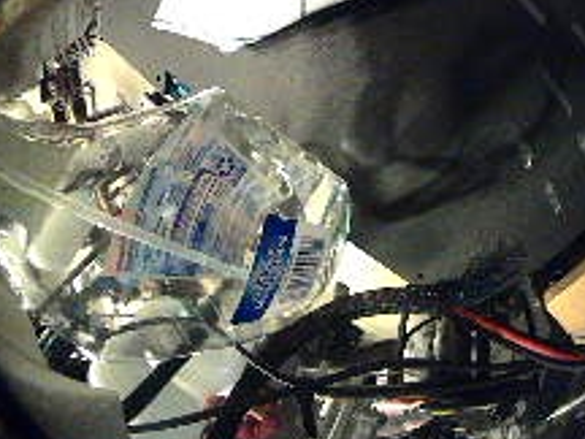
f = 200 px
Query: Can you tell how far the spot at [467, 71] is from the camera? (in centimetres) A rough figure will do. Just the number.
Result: 9
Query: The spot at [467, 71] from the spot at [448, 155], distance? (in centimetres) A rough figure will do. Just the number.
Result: 8
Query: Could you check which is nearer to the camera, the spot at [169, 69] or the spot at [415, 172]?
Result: spot at [415, 172]
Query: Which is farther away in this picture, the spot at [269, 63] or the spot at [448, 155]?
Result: spot at [269, 63]
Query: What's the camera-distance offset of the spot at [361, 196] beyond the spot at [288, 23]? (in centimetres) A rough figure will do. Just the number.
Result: 10
